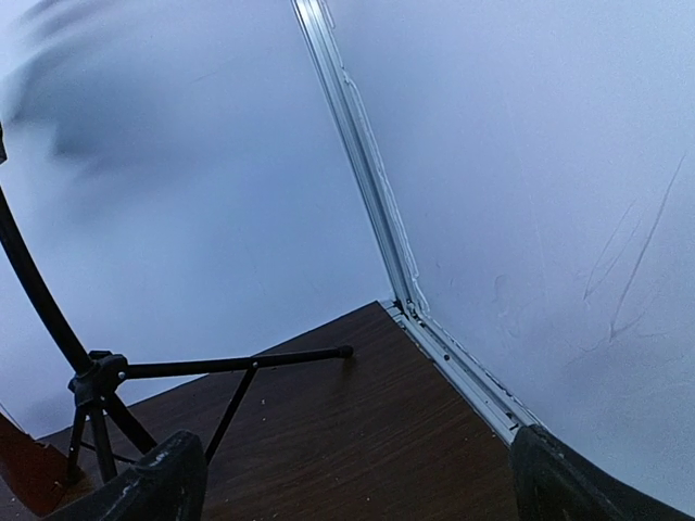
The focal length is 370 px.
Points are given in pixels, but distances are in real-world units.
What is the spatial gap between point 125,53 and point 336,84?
0.321 metres

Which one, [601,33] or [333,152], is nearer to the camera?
[601,33]

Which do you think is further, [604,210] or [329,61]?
[329,61]

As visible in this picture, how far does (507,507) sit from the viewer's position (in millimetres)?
230

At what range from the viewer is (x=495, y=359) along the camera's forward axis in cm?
39.6

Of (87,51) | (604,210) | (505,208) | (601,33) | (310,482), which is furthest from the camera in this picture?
(87,51)

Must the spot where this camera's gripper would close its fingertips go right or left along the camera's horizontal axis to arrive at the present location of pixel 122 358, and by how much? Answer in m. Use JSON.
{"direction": "left", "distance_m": 0.202}

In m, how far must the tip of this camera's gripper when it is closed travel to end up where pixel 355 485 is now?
0.263

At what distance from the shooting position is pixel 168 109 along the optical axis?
45.5 cm

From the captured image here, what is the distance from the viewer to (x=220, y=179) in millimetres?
505

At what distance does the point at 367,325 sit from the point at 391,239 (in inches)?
5.38

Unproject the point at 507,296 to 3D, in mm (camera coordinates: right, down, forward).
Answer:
(144, 36, 321)

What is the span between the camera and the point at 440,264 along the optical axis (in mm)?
456

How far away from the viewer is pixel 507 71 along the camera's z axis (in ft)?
0.657

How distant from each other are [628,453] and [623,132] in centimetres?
22.9

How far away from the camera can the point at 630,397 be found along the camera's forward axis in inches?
7.44

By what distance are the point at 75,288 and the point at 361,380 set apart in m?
0.473

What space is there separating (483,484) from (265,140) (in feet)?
1.639

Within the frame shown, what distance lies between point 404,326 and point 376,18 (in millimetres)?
412

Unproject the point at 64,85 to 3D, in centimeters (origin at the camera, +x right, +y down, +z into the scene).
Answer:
(-43.3, -26.0, 39.3)

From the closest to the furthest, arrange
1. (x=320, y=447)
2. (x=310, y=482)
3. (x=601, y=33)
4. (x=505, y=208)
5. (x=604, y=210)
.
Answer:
1. (x=601, y=33)
2. (x=604, y=210)
3. (x=505, y=208)
4. (x=310, y=482)
5. (x=320, y=447)

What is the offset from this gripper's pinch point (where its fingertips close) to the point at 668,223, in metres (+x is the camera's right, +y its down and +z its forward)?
(0.152, -0.072, 0.041)

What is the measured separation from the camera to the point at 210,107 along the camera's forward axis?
1.548 feet

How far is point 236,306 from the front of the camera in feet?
1.836

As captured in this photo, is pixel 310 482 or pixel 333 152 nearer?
pixel 310 482

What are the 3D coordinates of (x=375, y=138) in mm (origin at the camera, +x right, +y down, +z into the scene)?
(31, -162, 483)

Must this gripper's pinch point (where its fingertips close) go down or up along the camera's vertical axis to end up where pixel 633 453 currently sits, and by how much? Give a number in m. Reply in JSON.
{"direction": "down", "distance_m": 0.090}
